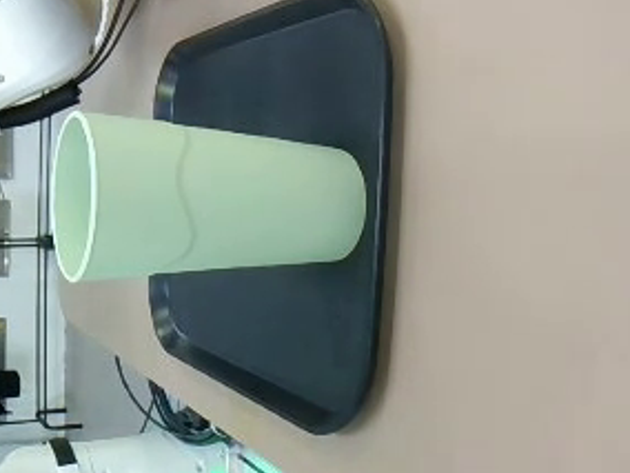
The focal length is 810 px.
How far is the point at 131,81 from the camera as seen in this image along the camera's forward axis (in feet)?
2.647

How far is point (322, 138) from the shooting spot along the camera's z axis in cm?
48.6

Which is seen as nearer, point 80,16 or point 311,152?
point 311,152

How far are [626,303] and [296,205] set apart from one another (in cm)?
18.5

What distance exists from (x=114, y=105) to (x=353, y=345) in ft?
1.671

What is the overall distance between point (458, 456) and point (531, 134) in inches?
6.14

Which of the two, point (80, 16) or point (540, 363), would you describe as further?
point (80, 16)

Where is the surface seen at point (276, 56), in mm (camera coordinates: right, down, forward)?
(-24, -122, 537)

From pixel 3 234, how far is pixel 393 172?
3863 millimetres

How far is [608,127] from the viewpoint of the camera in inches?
12.15

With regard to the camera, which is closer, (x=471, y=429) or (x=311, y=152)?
(x=471, y=429)

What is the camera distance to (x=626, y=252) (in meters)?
0.301

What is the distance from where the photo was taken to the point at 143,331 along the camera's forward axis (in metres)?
0.767

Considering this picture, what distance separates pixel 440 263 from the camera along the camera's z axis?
1.304 feet

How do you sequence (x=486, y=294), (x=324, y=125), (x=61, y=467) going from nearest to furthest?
(x=486, y=294), (x=324, y=125), (x=61, y=467)

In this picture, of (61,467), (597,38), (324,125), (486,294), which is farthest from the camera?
(61,467)

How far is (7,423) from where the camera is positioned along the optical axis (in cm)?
386.3

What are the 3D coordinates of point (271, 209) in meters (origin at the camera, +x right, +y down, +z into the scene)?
(-0.022, -0.014, 0.415)

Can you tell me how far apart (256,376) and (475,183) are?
246mm

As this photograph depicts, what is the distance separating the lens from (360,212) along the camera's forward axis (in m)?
0.449

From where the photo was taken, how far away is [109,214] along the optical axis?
1.186 ft

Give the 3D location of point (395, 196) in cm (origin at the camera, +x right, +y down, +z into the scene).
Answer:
(4.4, -2.2, 43.0)

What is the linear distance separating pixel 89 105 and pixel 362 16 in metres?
0.580
